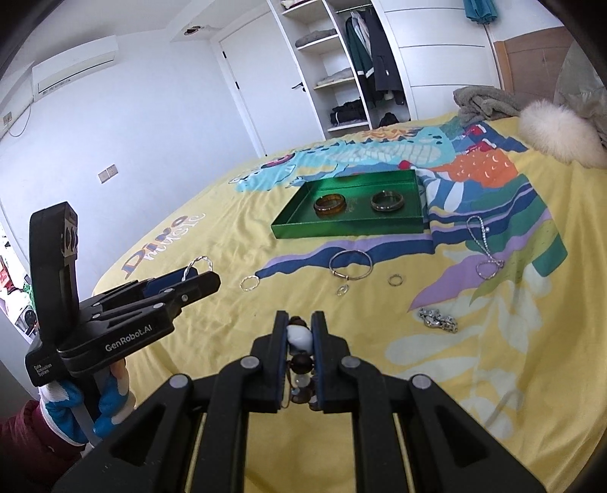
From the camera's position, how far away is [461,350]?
18.7 cm

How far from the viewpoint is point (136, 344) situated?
103 millimetres

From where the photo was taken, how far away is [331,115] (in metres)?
1.708

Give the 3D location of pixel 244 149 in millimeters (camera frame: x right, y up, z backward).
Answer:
(-668, 1278, -2542)

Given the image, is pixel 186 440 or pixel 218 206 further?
pixel 218 206

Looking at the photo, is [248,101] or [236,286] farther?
[248,101]

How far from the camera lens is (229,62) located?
1923 millimetres

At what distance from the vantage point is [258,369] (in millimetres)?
71

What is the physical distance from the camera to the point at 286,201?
64.9 cm

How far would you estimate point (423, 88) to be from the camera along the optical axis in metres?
1.092

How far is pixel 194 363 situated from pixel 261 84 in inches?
106.17

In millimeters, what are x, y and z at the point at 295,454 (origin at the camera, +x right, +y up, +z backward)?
(-5, -204, -173)

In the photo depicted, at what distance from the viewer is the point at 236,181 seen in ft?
3.538

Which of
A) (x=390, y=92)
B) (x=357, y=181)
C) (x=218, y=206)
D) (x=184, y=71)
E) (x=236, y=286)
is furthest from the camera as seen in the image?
(x=184, y=71)

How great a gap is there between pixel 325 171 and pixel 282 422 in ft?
2.352

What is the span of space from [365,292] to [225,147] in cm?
251.3

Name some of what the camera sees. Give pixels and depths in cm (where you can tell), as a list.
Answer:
- chain necklace (484, 247)
- silver bangle (350, 264)
- silver watch (438, 321): 22.9 cm

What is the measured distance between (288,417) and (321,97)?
6.693ft
